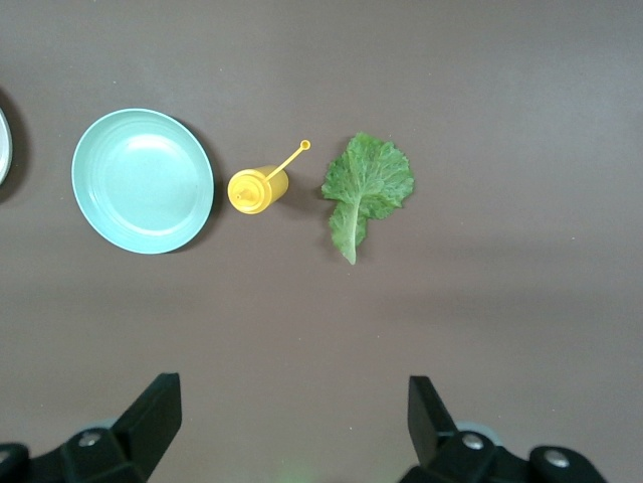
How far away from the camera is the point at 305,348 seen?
23.88 inches

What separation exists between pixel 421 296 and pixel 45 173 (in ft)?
1.90

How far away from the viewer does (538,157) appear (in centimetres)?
52.7

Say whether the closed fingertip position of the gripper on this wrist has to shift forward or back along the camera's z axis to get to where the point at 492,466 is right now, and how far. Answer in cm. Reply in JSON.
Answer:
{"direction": "back", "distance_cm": 6.7}

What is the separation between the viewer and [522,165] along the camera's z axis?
530 mm

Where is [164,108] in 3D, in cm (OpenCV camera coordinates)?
(-22.0, -18.5, 53.2)

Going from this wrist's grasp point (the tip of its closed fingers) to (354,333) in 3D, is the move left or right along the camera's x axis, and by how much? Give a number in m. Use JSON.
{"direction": "right", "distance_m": 0.057}

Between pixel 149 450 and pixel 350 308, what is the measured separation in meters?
0.48

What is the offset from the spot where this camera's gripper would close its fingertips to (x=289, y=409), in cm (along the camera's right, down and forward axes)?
(-4.5, 21.1, 46.9)

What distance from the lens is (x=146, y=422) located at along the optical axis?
0.12 m

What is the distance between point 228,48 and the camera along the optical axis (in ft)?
1.68

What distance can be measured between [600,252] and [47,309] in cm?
84.1

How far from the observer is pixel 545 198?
1.769 feet

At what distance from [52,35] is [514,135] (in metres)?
0.64

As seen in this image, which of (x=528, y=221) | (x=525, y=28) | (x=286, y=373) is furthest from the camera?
(x=286, y=373)

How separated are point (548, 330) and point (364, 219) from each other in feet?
1.08

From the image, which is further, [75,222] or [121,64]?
[75,222]

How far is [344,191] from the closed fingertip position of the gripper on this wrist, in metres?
0.39

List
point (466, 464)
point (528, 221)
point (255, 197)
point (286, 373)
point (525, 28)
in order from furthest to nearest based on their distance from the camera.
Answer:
1. point (286, 373)
2. point (528, 221)
3. point (525, 28)
4. point (255, 197)
5. point (466, 464)

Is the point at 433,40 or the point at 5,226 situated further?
the point at 5,226

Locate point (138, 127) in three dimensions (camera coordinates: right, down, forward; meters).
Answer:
(-0.255, -0.159, 0.529)

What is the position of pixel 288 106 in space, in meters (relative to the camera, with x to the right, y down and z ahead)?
(-0.048, -0.185, 0.525)

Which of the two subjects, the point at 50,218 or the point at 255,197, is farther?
the point at 50,218

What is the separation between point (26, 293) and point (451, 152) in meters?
0.68

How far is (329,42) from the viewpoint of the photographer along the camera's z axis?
50.4cm

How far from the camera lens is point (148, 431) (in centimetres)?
12.2

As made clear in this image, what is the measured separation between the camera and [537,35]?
1.616 feet
